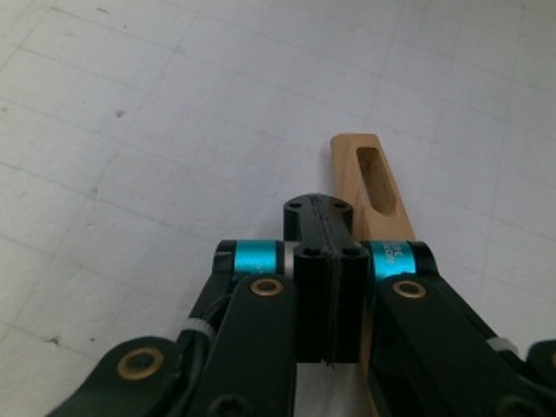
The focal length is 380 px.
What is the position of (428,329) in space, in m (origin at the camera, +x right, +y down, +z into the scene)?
(0.022, 0.018, 0.056)

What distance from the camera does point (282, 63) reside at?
0.134 metres

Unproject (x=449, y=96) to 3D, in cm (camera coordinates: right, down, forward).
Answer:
(6.2, -4.1, 13.6)

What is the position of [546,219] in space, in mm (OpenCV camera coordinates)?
(88, 4, 122)

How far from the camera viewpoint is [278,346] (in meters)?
0.051

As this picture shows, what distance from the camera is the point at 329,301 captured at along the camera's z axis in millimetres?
71

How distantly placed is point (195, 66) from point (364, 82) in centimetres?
5.9

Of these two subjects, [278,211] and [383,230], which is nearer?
[383,230]

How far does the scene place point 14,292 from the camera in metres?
0.100

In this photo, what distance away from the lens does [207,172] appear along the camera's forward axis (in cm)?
11.7

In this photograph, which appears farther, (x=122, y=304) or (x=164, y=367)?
(x=122, y=304)

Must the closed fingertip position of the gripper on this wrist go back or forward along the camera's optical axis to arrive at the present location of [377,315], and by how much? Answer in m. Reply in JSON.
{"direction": "back", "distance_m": 0.048}

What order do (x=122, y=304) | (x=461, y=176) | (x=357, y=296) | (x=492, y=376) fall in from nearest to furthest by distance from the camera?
1. (x=492, y=376)
2. (x=357, y=296)
3. (x=122, y=304)
4. (x=461, y=176)

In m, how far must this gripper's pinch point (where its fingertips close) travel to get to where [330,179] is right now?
0.018

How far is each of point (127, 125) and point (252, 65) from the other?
48 mm

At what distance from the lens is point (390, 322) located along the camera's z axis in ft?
0.198

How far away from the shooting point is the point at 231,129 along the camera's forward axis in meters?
0.123

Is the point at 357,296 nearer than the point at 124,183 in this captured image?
Yes

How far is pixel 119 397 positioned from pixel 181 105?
0.099 metres

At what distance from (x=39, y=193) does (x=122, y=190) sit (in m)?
0.024

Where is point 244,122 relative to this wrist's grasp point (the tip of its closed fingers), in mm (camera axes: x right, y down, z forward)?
(-21, -36, 11)

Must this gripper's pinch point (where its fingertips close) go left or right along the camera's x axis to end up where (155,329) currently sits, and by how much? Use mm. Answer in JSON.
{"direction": "left", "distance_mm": 42}

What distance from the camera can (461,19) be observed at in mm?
149

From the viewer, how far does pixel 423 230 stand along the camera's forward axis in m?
0.117

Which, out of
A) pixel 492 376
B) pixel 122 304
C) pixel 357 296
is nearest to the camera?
pixel 492 376

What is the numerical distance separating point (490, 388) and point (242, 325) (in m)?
0.033

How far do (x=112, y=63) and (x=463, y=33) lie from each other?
5.19 inches
